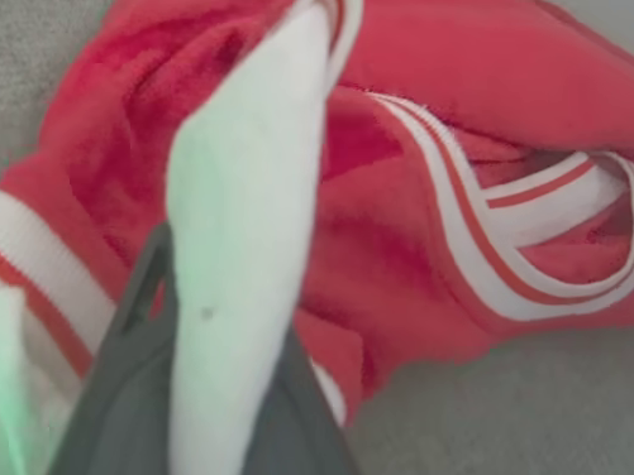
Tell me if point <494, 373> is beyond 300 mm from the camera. No
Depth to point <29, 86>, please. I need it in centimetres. 13.6 cm
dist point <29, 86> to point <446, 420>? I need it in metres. 0.137 m
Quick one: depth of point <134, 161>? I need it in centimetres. 14.0 cm
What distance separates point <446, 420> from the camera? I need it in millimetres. 179 mm
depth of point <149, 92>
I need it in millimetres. 147 mm
